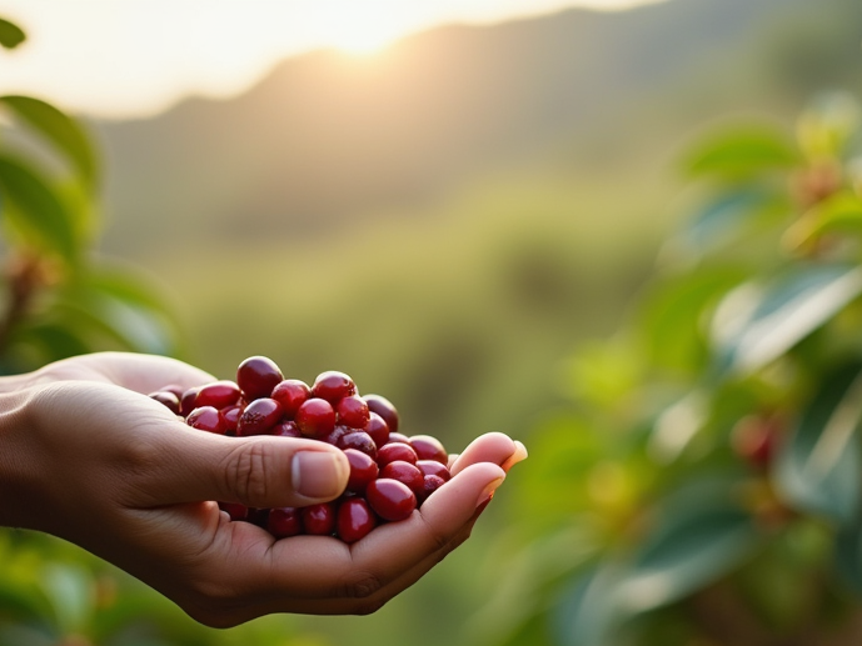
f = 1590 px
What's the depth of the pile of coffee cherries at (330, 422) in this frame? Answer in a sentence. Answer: I'd estimate 650 mm.
